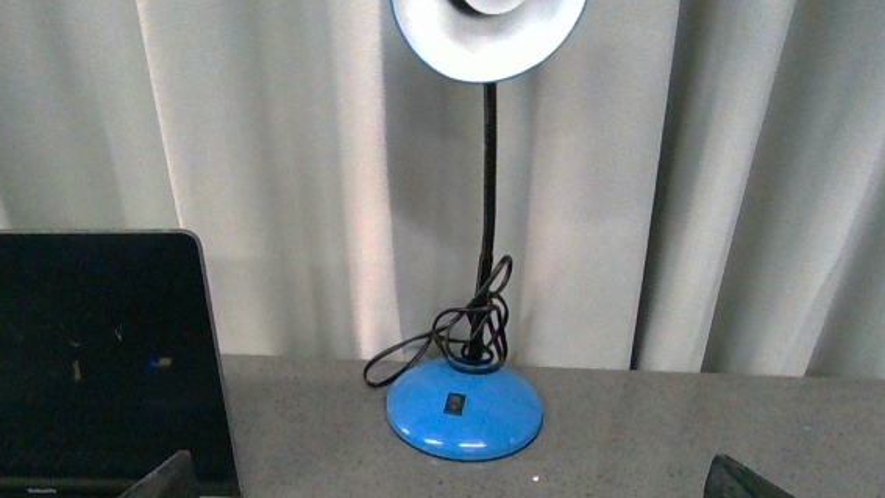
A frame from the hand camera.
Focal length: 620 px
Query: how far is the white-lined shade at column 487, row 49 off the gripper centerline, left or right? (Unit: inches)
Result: Right: 2.1in
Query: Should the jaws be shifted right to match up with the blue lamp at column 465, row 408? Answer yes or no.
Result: Yes
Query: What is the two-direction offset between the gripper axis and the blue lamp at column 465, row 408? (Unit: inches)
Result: Right: 2.2in and down: 9.8in
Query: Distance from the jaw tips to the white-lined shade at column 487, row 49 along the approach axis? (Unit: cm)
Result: About 34.2cm
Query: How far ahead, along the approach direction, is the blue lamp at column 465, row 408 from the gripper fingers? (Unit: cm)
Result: About 34.4cm
